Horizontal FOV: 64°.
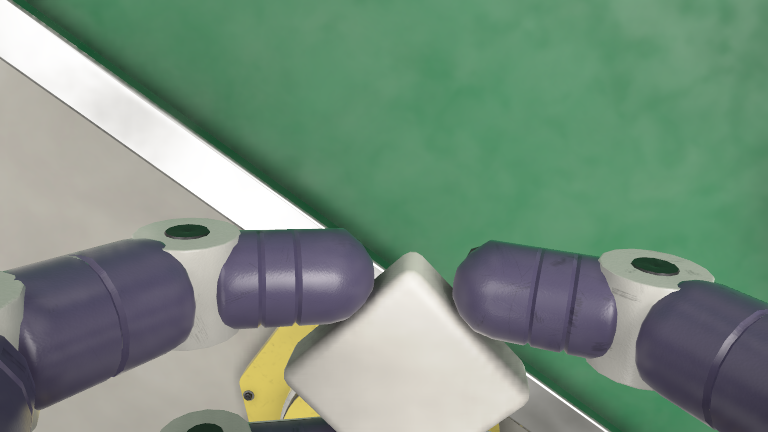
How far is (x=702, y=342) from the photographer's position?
0.406 feet

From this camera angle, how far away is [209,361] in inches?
55.84

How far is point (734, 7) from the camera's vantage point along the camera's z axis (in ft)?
1.149

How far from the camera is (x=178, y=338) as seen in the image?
0.141m

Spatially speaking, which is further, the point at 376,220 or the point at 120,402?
the point at 120,402

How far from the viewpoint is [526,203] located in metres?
0.396

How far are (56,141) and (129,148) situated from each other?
1047mm

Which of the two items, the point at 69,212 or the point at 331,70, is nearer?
the point at 331,70

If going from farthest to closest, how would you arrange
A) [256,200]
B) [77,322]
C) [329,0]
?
[256,200] > [329,0] > [77,322]

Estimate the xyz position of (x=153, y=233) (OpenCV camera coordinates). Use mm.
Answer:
(-56, 4, 150)

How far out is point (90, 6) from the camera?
1.262 feet

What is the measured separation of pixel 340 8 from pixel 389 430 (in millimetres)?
274

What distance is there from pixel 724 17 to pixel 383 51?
7.76 inches

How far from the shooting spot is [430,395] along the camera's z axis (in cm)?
16.4

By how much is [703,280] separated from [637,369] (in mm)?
25

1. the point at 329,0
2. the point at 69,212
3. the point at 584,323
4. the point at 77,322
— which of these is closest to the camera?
the point at 77,322

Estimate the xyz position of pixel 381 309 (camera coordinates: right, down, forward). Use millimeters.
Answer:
(-1, 24, 158)

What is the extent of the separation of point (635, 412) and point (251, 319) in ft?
1.213

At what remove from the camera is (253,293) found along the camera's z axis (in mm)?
148

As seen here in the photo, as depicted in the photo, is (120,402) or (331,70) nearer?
(331,70)

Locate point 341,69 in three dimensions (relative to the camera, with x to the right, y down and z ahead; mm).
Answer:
(-26, -91, 382)

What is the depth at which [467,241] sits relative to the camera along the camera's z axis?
16.05 inches

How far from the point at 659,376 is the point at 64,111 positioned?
1.368 metres
